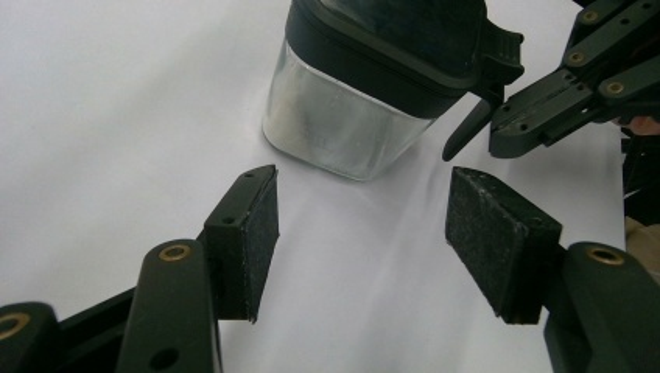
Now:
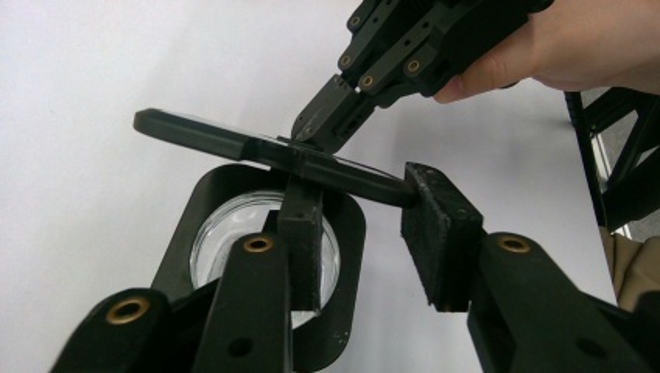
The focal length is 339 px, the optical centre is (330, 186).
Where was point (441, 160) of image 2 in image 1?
hidden
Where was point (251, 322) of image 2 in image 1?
on the gripper
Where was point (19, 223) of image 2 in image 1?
out of view
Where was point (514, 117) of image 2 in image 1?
hidden
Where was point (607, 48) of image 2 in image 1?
out of view
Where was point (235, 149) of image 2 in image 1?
moved
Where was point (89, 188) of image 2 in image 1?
out of view
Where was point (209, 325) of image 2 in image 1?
on the gripper
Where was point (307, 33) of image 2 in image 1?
out of view
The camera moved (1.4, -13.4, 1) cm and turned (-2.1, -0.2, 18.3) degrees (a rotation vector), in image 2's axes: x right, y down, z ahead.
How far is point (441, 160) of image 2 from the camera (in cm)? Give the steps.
In image 1: hidden, so can't triangulate
Depth by eye ~ 26.9 cm
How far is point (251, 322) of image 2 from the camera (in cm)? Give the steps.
In image 1: it moves with the camera, so can't triangulate
Depth by eye ~ 5.4 cm
